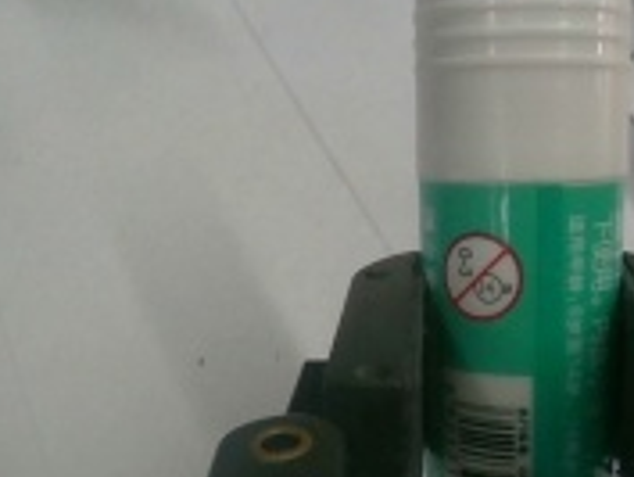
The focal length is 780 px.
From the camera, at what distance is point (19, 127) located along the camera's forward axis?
0.227 meters

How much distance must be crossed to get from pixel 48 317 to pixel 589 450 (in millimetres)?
140

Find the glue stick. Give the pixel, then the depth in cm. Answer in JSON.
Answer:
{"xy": [517, 292], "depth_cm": 8.7}

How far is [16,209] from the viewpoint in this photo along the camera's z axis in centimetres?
21.1

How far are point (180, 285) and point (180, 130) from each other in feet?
0.166

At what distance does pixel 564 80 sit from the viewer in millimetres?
85

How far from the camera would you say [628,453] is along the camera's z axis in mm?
88

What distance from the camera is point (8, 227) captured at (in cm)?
20.7

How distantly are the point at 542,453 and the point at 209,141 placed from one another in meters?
0.157

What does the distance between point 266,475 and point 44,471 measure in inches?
4.72

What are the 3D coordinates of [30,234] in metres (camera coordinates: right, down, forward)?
(-0.069, -0.001, 0.206)

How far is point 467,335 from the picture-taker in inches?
3.56

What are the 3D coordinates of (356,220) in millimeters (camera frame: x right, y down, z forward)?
(11, -5, 211)

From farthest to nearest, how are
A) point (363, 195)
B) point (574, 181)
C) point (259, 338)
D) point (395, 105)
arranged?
1. point (395, 105)
2. point (363, 195)
3. point (259, 338)
4. point (574, 181)

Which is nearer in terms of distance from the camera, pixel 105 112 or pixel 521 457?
pixel 521 457

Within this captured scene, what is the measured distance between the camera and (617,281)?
0.091 meters

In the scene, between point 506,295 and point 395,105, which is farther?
point 395,105

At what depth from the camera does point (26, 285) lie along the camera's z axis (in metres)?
0.198
